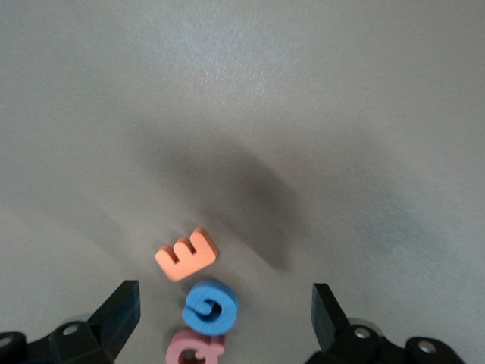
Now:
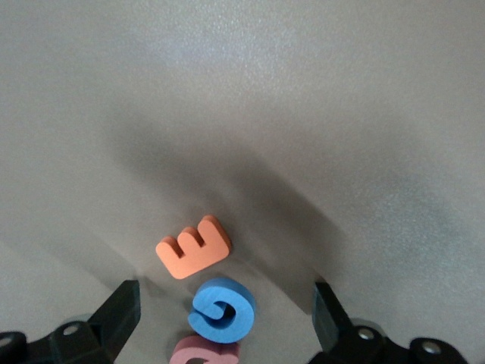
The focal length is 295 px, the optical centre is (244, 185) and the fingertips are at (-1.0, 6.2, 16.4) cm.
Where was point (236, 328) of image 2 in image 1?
[222, 323]
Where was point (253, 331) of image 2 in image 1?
[236, 325]
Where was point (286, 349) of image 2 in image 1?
[265, 340]
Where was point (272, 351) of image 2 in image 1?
[253, 342]
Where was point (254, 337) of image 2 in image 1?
[237, 330]
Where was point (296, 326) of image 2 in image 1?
[274, 320]
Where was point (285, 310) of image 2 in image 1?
[264, 306]
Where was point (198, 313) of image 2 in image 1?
[191, 310]
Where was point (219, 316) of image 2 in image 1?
[208, 312]
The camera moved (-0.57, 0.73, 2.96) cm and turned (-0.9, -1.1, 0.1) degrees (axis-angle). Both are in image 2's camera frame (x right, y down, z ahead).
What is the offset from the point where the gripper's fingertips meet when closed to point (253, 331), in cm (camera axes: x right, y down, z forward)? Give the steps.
Match in image 1: (236, 325)
Lens distortion: small
Without the rotation = (236, 325) rotated by (0.9, 1.1, -0.1) degrees = (242, 319)
Disparity in y = 319 - 331 = -12 px
Pixels from centre = 319 - 185 = 134 px
Depth = (focal length × move down - pixels from centre × move ahead) / disparity = (295 × 0.73 - 134 × 2.96) / (-12) = (215.35 - 396.64) / (-12) = -181.29 / (-12) = 15.1 cm
Right of the camera = (x - centre x) × depth / focal length = (253 - 244) × 15.1 / 295 = 0.5 cm
Down from the camera = (y - centre y) × depth / focal length = (331 - 185) × 15.1 / 295 = 7.5 cm
From the fingertips = (right, down, depth) - fingertips = (0.5, 7.5, 15.1) - (-1.0, 6.2, 16.4) = (1.5, 1.3, -1.3) cm
Between the fingers? maybe
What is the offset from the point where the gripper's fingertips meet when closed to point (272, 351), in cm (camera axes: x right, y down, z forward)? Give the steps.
Match in image 1: (253, 342)
Lens distortion: small
Without the rotation = (253, 342) rotated by (0.9, 1.1, -0.1) degrees = (259, 336)
Disparity in y = 336 - 351 = -15 px
Pixels from centre = 336 - 185 = 151 px
Depth = (focal length × move down - pixels from centre × move ahead) / disparity = (295 × 0.73 - 151 × 2.96) / (-15) = (215.35 - 446.96) / (-15) = -231.61 / (-15) = 15.4 cm
Right of the camera = (x - centre x) × depth / focal length = (272 - 244) × 15.4 / 295 = 1.5 cm
Down from the camera = (y - centre y) × depth / focal length = (351 - 185) × 15.4 / 295 = 8.7 cm
From the fingertips = (right, down, depth) - fingertips = (1.5, 8.7, 15.4) - (-1.0, 6.2, 16.4) = (2.5, 2.5, -1.0) cm
Between the fingers? no
